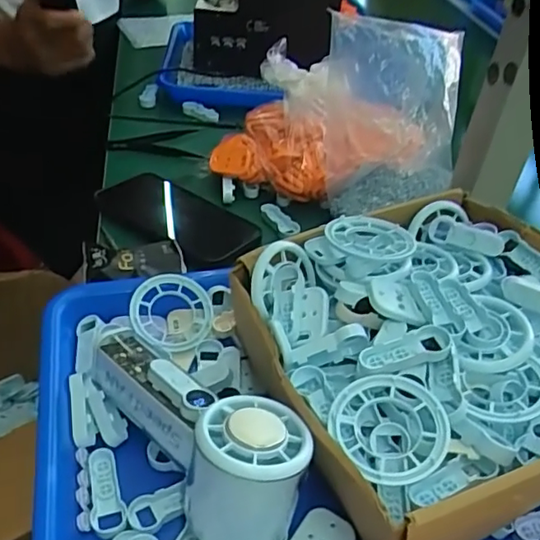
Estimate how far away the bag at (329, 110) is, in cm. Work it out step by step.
Edges: (210, 153), (452, 153)
Actual span ≈ 21.6 cm
Span in the image = 452 - 210 = 242 px
Focal length ≈ 570 px
Distance = focal length · actual span / span in the image = 570 · 21.6 / 242 = 50.9 cm
